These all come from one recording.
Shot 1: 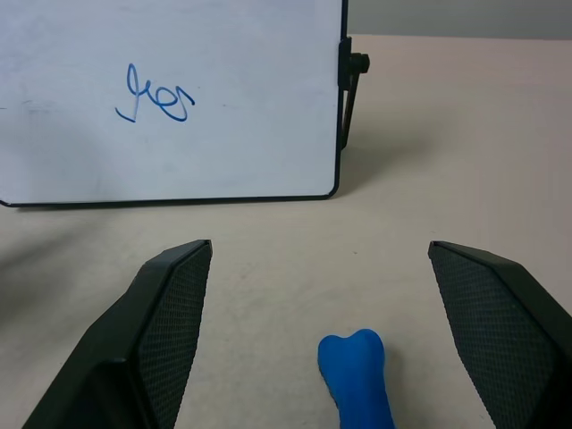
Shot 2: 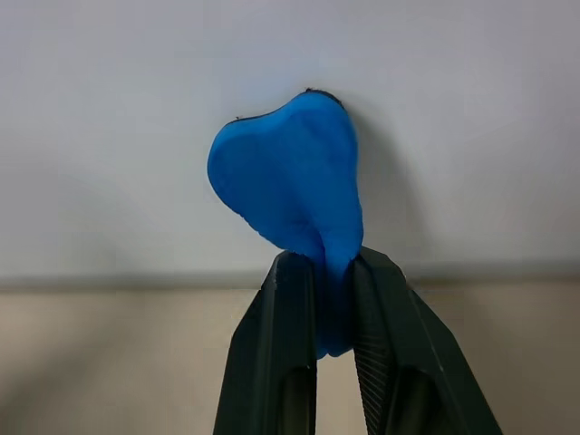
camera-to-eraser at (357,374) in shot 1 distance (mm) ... 167
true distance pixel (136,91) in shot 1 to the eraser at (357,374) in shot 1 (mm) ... 232
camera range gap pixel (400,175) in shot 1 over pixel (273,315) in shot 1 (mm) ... 103
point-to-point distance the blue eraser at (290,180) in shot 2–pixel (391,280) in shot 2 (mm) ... 32
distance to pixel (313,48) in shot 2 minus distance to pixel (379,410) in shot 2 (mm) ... 22
